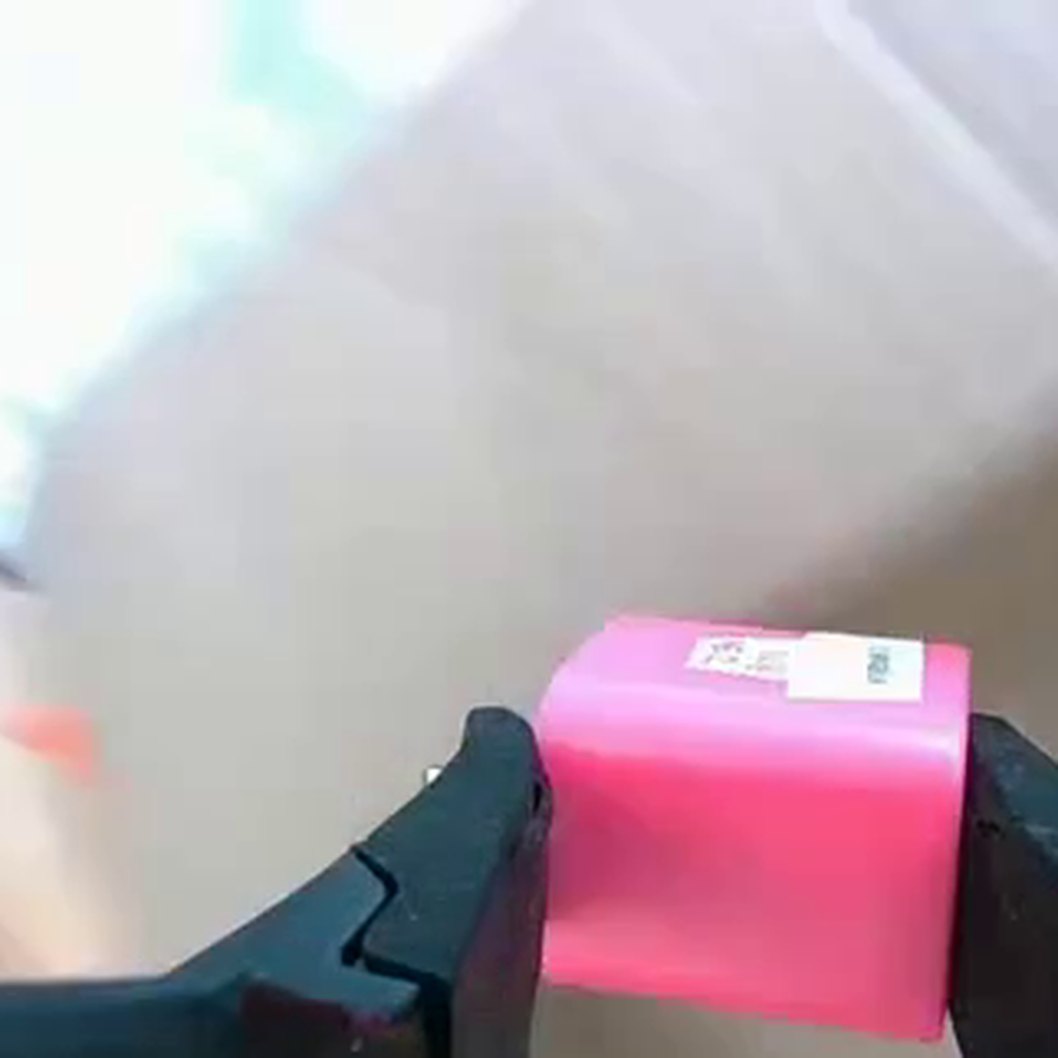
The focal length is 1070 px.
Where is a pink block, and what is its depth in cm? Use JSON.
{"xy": [757, 803], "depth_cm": 9.8}
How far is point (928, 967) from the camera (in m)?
0.10
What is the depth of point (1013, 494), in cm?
25.5
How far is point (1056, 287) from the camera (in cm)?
25.7
